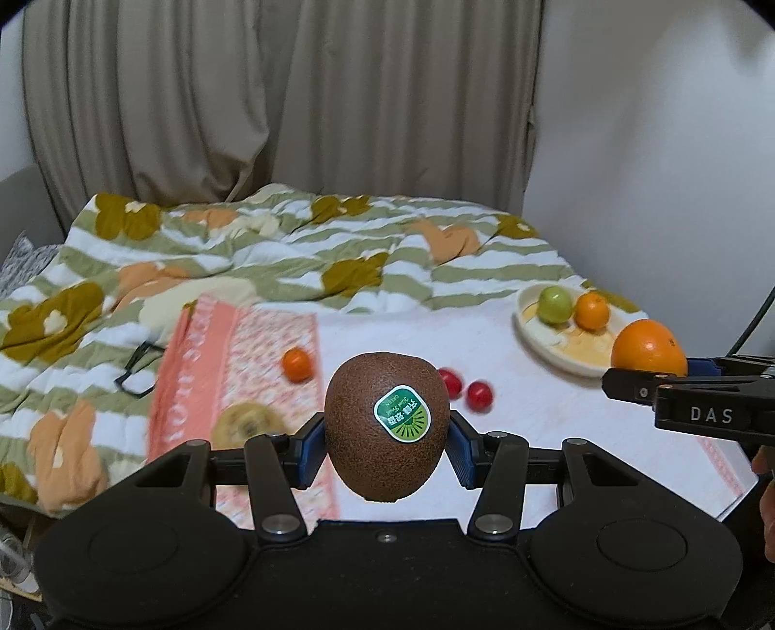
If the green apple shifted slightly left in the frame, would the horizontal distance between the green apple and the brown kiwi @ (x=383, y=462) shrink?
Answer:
yes
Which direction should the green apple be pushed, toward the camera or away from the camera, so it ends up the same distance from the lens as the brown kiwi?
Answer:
toward the camera
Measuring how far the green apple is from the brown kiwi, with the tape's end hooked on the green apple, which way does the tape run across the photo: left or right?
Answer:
left
